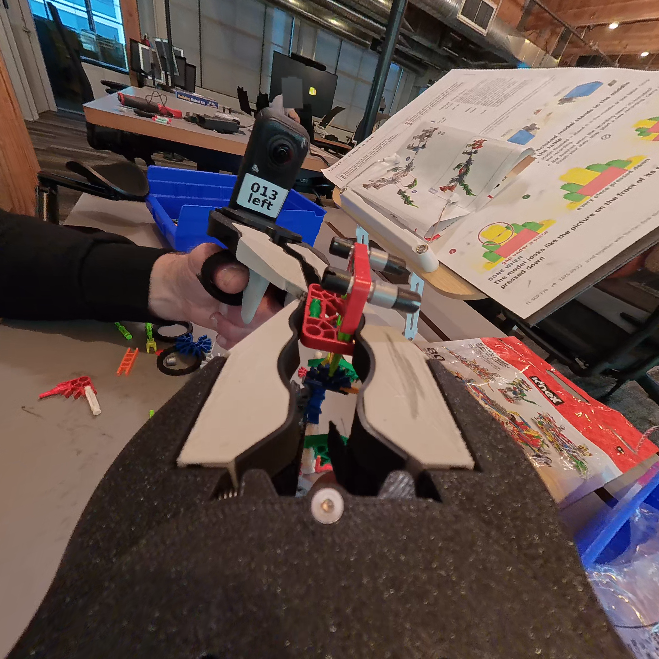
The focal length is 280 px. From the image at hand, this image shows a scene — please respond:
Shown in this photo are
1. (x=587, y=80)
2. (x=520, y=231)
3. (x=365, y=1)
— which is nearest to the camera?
(x=520, y=231)

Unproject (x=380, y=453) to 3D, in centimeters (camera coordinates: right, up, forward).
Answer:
(1.3, -3.1, 7.0)

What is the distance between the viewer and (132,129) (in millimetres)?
682

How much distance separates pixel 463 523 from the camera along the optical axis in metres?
0.049

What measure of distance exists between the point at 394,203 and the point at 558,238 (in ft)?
0.565

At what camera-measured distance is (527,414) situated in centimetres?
37.7

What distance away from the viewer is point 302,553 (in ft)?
0.149

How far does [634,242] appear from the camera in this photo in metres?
0.205

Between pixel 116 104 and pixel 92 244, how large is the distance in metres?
0.818

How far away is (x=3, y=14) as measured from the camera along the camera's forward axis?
10.189 feet

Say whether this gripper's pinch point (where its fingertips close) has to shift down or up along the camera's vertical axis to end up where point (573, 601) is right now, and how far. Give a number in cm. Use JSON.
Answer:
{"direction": "down", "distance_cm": 5.8}

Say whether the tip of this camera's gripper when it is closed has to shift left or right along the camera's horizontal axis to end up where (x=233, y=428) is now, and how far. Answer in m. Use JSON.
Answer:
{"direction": "left", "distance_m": 0.025}

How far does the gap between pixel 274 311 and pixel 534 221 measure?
9.93 inches

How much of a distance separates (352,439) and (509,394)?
411 millimetres

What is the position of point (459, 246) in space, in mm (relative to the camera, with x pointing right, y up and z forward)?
(133, 85, 283)

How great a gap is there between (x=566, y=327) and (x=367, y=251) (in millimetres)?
1437

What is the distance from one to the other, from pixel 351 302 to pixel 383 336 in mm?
18

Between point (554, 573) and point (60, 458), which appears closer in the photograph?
point (554, 573)

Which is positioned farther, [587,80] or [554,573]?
[587,80]

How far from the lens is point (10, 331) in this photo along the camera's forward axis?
11.60 inches

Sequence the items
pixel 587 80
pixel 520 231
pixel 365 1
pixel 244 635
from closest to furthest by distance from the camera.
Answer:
pixel 244 635 → pixel 520 231 → pixel 587 80 → pixel 365 1

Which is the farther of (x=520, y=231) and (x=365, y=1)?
(x=365, y=1)

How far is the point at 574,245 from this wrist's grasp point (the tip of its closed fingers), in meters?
0.219

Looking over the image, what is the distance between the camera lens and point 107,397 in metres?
0.264

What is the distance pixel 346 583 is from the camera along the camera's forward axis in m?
0.042

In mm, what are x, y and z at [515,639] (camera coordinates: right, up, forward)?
(25, -42, 38)

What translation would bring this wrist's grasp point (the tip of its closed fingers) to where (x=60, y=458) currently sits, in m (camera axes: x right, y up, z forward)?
(-0.213, -0.116, 0.065)
